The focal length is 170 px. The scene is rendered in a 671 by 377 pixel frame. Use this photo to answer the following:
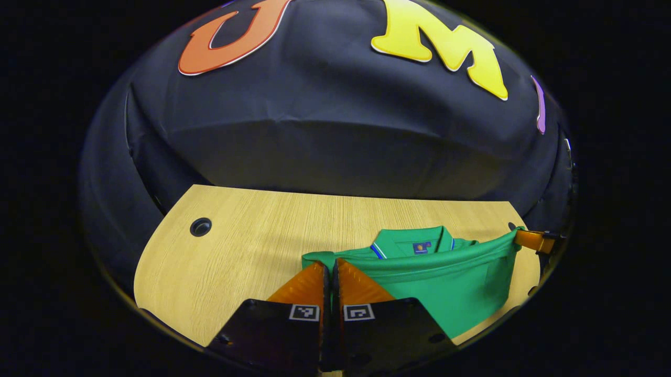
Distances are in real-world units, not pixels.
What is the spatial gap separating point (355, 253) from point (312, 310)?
198 mm

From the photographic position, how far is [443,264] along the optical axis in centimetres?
20.9

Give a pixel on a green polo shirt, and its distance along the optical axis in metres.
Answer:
[450, 283], 0.188 metres

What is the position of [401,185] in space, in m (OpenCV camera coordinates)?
(0.136, -0.018, 0.321)

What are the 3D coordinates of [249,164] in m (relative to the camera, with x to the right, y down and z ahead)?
(-0.164, -0.063, 0.292)

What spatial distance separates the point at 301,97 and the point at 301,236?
257 millimetres

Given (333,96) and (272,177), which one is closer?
(333,96)

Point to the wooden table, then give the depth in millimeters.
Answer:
(251, 245), 245 millimeters

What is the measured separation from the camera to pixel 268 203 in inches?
13.08

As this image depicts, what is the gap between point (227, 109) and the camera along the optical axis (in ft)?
0.711

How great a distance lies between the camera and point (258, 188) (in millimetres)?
337

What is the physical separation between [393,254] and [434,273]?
0.084 m

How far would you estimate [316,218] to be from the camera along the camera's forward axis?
1.019 ft

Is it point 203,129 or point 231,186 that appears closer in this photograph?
point 203,129

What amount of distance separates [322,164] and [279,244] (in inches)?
6.82

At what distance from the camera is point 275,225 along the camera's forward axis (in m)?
0.288

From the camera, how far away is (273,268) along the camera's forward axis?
0.716 feet

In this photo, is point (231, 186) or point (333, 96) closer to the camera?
point (333, 96)

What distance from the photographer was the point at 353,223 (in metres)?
0.307
